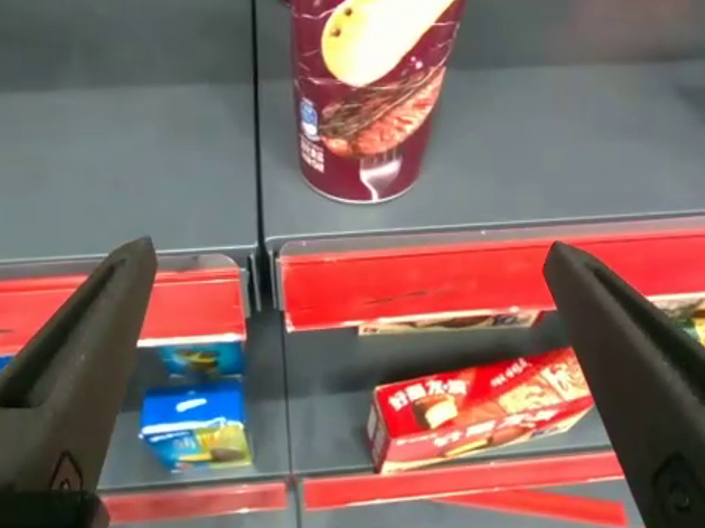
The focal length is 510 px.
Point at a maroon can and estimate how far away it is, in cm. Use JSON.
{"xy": [373, 38], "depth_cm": 18.2}
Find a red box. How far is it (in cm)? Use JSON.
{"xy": [446, 416], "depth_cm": 46.6}
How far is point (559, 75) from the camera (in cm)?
30.4
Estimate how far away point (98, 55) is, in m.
0.348
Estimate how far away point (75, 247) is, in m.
0.241
